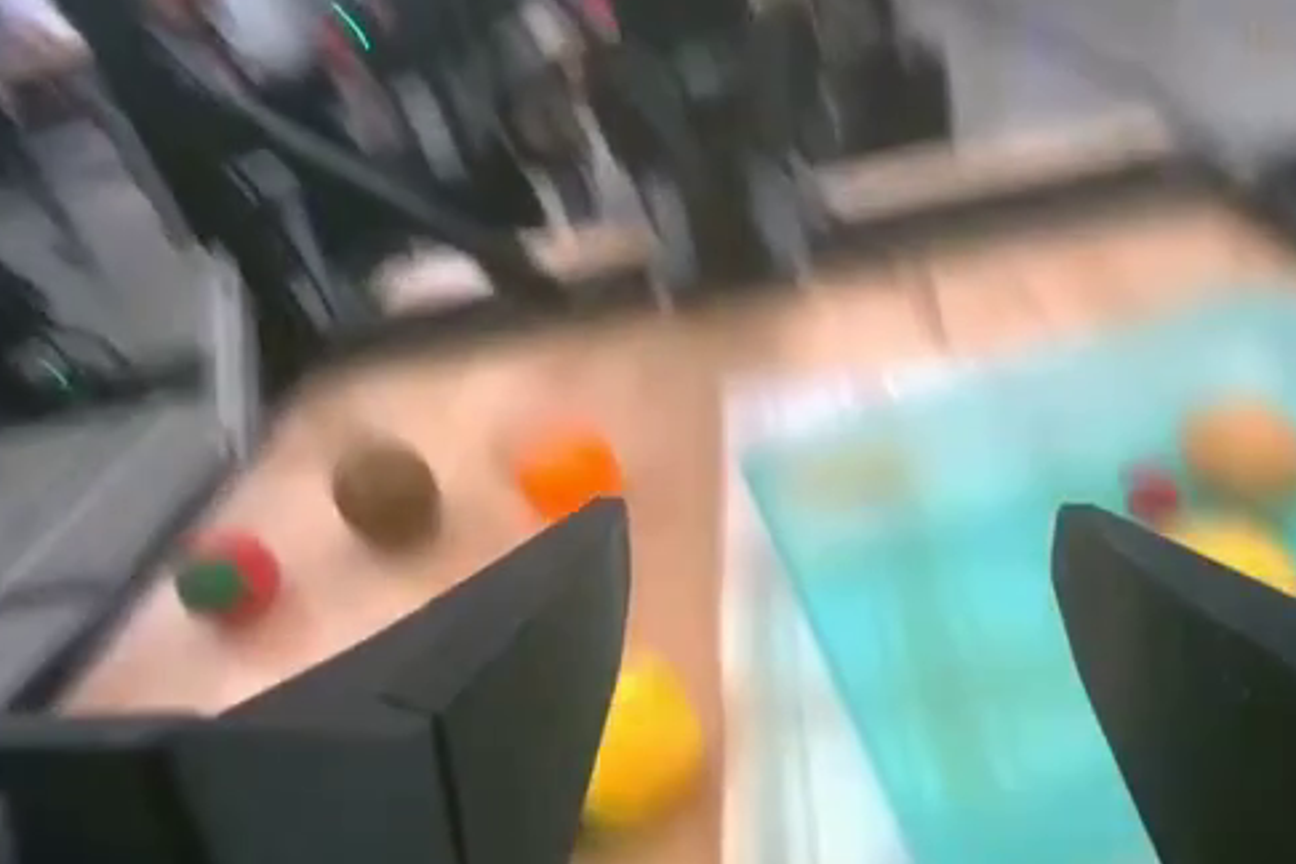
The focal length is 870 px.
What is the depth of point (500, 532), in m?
0.467
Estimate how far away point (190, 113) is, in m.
0.580
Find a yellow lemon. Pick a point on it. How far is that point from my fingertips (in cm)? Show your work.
Where the fingertips would meet: at (852, 553), depth ≈ 10.9 cm
Yellow lemon: at (654, 740), depth ≈ 29.5 cm
Ahead = object depth - fingertip depth = 29.5 - 10.9 = 18.6 cm
Right of the fingertips ≈ -5.0 cm
Down from the fingertips ≈ 9.6 cm
Total distance = sqrt(ahead^2 + right^2 + down^2) = sqrt(18.6^2 + (-5.0)^2 + 9.6^2) = 21.5 cm
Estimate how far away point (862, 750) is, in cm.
30.9
